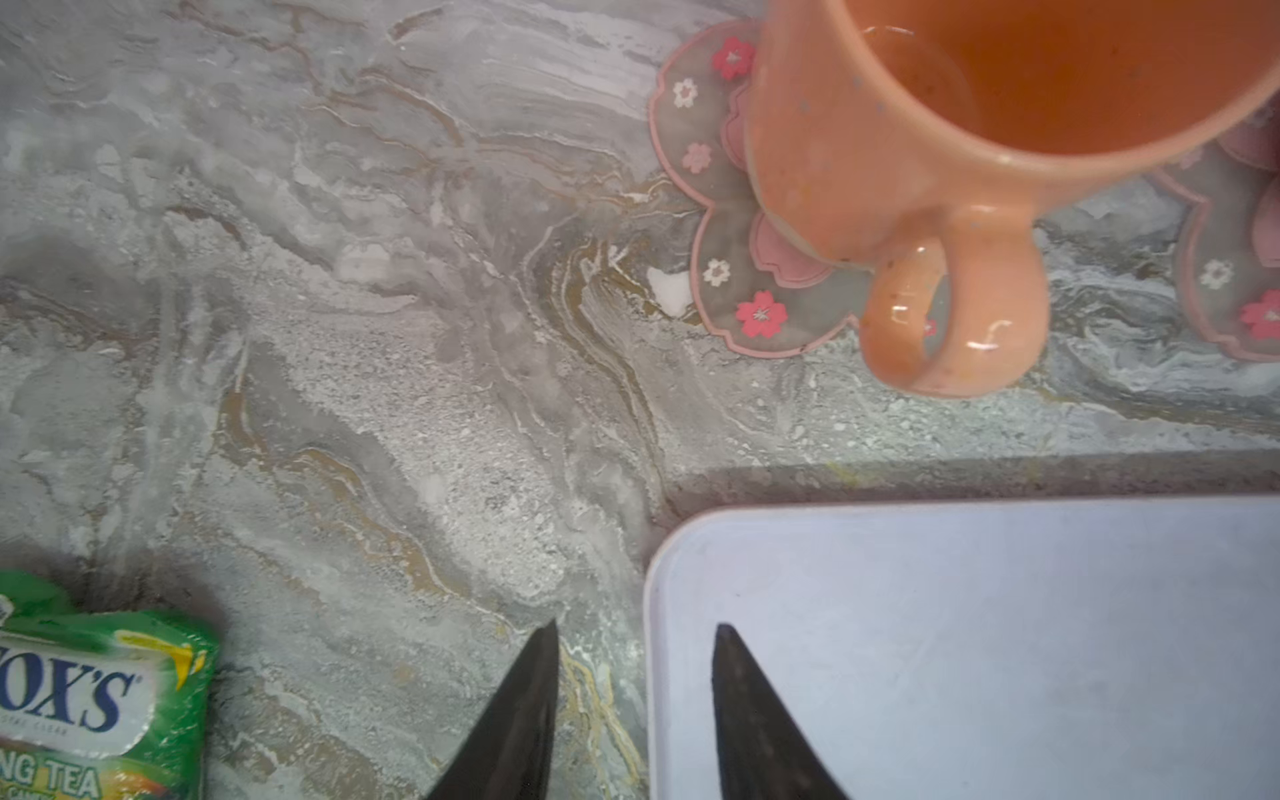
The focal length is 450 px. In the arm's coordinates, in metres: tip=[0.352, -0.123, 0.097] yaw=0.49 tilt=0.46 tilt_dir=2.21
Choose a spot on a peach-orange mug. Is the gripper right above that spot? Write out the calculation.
Peach-orange mug: at (931, 193)
Where the gripper would land: (646, 524)
Error right in the picture: about 0.061 m
Error up in the picture: about 0.089 m
Picture right, in the arm's axes = (cos(yaw), sin(yaw)) = (cos(0.49), sin(0.49)) = (0.882, 0.471)
Picture up, in the arm's axes = (-sin(yaw), cos(yaw)) = (-0.471, 0.882)
Move = error right * picture right + error up * picture up = 0.061 * (0.882, 0.471) + 0.089 * (-0.471, 0.882) = (0.012, 0.107) m
Target = tip + move = (0.352, -0.123) + (0.012, 0.107) = (0.364, -0.016) m
Distance to move = sqrt(0.012^2 + 0.107^2) = 0.108 m
Lined up (within 0.02 m)? 0.108 >= 0.02, so no
